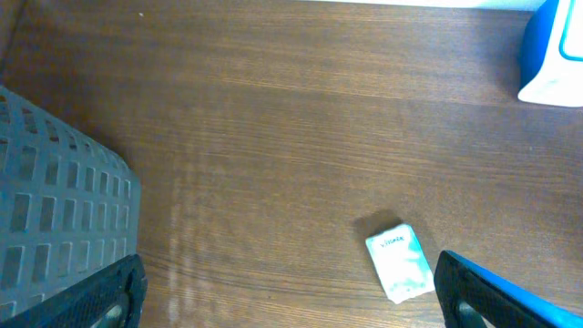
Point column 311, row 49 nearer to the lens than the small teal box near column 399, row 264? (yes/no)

no

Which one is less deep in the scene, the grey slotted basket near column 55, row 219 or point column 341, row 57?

Closer: the grey slotted basket near column 55, row 219

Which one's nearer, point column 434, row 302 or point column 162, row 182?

Closer: point column 434, row 302

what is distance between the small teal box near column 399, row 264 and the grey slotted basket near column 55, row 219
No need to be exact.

Just about 0.34 m.

